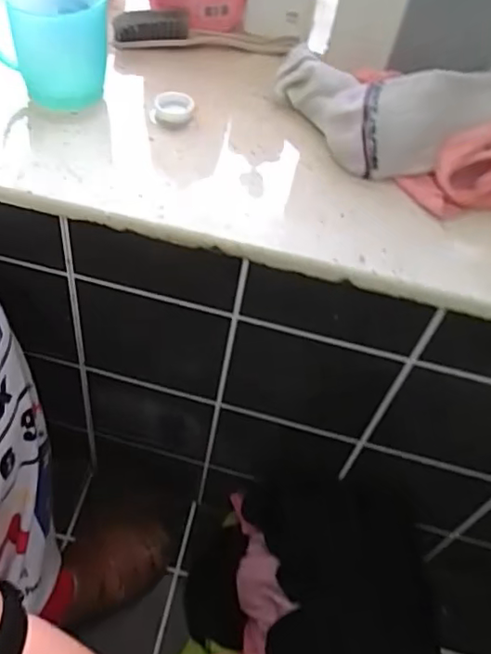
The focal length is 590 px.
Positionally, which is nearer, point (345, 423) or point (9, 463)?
point (9, 463)

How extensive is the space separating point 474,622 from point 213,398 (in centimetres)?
44.0

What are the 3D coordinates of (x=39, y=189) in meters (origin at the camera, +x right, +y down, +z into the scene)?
(-0.162, -0.108, 0.442)

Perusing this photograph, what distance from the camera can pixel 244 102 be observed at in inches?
22.35

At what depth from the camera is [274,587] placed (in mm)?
654

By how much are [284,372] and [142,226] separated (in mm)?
202

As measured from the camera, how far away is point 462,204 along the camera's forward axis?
1.584 feet

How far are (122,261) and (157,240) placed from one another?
0.047m

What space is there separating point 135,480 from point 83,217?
1.654ft

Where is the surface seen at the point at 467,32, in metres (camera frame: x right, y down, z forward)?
(0.197, -0.262, 0.511)

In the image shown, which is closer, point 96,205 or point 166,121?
point 96,205

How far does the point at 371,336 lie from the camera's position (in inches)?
19.19

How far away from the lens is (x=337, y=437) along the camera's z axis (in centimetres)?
61.4

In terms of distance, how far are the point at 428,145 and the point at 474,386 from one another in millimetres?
202

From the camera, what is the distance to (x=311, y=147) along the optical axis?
532 millimetres

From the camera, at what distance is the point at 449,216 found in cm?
47.9

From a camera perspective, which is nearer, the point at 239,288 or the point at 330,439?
the point at 239,288

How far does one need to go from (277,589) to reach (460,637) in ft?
0.841

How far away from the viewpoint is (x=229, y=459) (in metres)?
0.700

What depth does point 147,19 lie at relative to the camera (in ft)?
1.884

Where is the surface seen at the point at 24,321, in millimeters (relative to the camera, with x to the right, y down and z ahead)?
(-252, -6, 657)

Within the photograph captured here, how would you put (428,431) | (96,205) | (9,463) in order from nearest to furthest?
1. (96,205)
2. (9,463)
3. (428,431)

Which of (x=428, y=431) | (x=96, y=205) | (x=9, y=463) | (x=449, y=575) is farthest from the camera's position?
(x=449, y=575)
